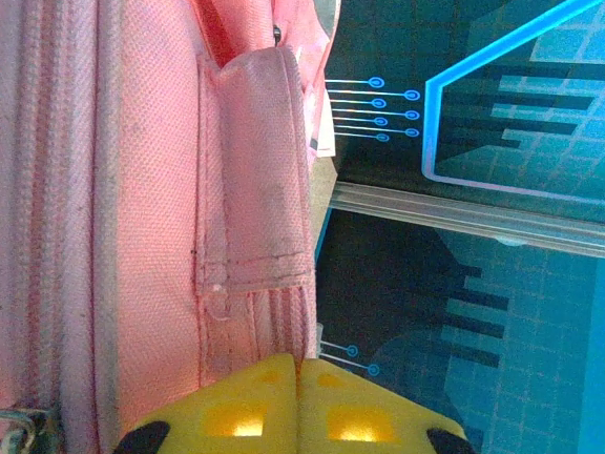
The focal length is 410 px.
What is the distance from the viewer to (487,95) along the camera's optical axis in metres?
0.430

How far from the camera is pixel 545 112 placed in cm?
43.0

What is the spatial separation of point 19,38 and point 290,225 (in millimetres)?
71

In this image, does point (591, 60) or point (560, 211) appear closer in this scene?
point (591, 60)

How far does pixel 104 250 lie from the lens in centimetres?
8.8

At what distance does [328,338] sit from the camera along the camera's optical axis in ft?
2.212

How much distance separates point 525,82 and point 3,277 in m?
0.447

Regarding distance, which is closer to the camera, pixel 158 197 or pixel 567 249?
pixel 158 197

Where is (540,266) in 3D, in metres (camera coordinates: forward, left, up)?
(0.634, -0.367, -0.061)

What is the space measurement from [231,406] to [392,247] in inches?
25.73

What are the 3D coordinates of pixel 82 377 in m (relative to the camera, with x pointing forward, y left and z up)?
(0.086, 0.047, -0.032)

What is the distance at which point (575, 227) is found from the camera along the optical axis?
0.614 meters

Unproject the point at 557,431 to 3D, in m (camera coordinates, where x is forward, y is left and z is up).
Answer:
(0.555, -0.346, -0.278)

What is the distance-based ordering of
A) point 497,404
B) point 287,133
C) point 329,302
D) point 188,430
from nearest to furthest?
point 188,430 < point 287,133 < point 497,404 < point 329,302

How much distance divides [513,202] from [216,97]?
0.609 metres

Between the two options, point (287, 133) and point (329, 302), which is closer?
point (287, 133)

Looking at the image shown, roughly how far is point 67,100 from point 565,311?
2.280 feet

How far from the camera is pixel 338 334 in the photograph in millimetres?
673

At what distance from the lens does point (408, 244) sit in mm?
697

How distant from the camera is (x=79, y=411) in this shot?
8.5 centimetres

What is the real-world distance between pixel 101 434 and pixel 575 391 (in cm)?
66.2

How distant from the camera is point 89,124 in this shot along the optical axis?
3.43 inches

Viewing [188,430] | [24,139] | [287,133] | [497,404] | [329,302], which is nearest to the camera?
[188,430]
